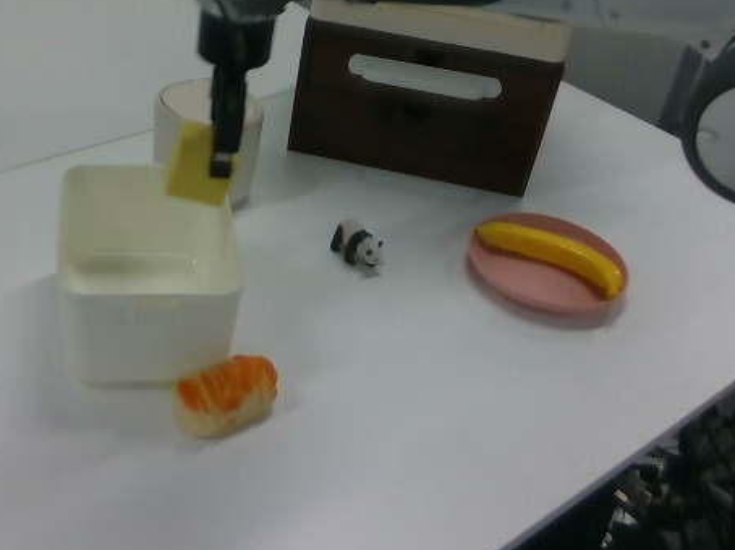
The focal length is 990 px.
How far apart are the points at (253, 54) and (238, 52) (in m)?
0.01
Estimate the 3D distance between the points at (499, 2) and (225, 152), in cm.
38.3
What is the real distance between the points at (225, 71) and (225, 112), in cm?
4.1
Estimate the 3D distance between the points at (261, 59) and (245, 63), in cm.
1.8
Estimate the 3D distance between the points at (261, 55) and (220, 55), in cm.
3.9
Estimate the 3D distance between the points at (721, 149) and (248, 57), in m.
0.47
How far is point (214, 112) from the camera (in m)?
0.98
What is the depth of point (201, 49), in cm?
95.8
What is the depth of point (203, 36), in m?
0.95
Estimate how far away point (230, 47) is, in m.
0.94
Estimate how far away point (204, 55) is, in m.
0.95
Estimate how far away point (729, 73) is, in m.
0.57
